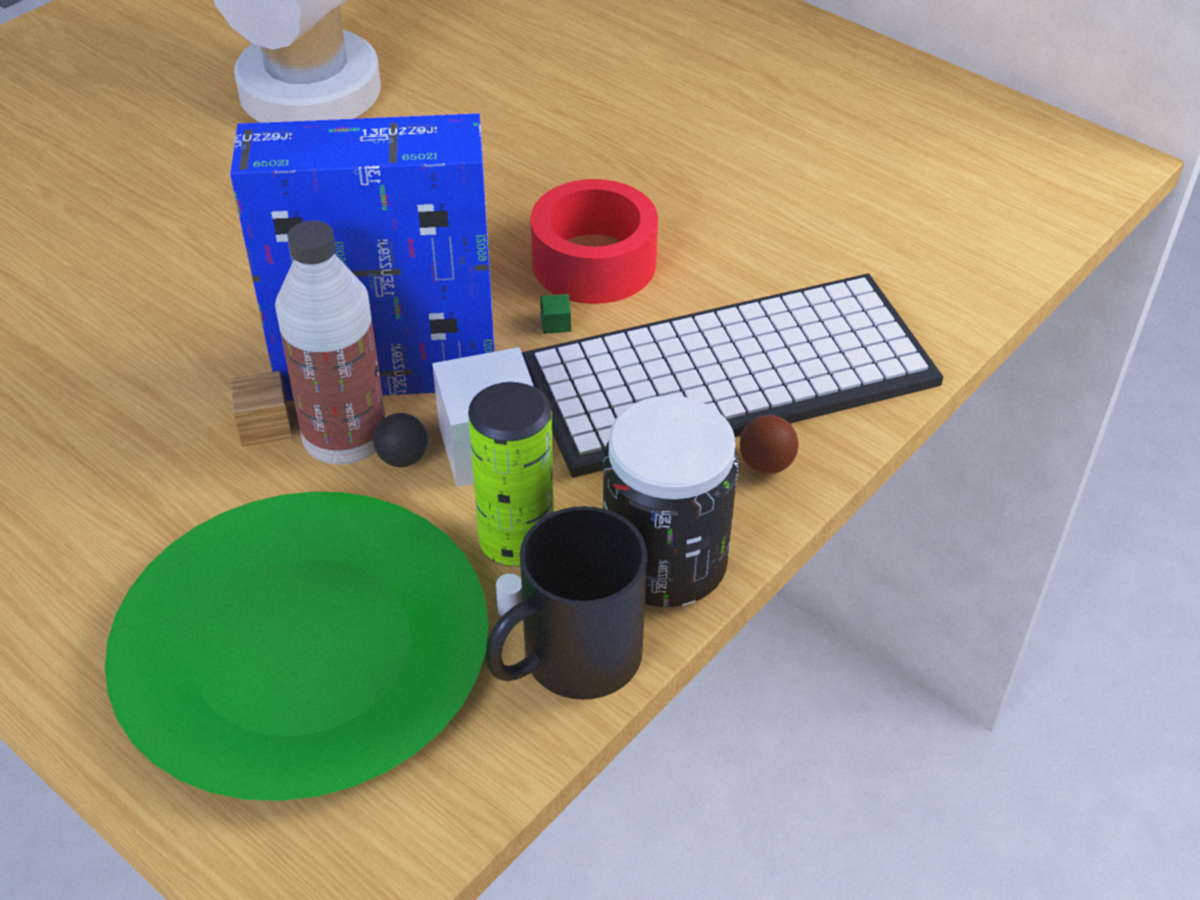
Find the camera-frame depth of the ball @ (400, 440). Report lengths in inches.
About 41.9 inches
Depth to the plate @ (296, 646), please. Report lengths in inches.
About 38.5 inches
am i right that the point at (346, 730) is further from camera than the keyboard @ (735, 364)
No
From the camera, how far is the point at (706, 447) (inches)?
About 36.9 inches
